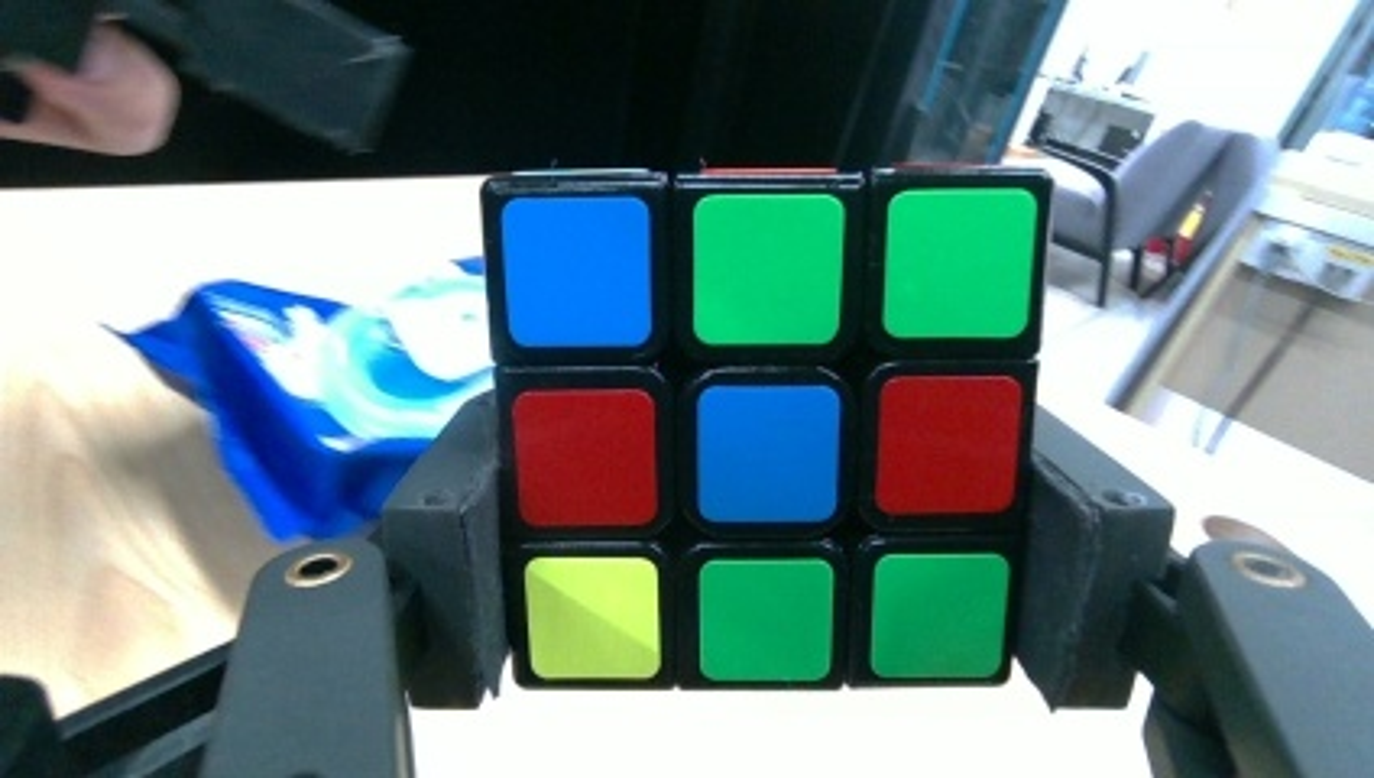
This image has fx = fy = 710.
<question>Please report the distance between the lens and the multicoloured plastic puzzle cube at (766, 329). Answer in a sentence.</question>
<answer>The z-distance from the camera to the multicoloured plastic puzzle cube at (766, 329) is 7.6cm.</answer>
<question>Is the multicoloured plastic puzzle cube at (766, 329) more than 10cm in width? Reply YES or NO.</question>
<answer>NO</answer>
